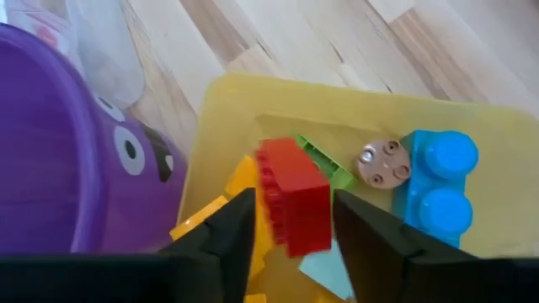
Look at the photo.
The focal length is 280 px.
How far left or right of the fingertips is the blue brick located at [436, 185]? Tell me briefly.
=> Close to 86 millimetres to the right.
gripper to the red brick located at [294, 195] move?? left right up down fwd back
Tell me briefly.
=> 3 millimetres to the left, 11 millimetres up and 16 millimetres back, gripper frame.
